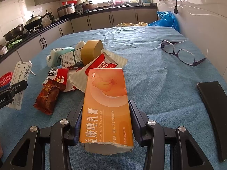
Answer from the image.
Question: Give the 3D distance separating the orange cream box seen at column 107, row 107 and the brown snack wrapper seen at column 48, row 99.
[A] 0.07 m
[B] 0.13 m
[C] 0.04 m
[D] 0.24 m
Answer: [B]

Question: The orange cream box seen at column 107, row 107 — how wide is it in reality?
[A] 0.04 m
[B] 0.09 m
Answer: [A]

Question: Which is nearer to the camera, would you say: the pale tube seen at column 55, row 57 or the orange cream box seen at column 107, row 107?
[A] the orange cream box
[B] the pale tube
Answer: [A]

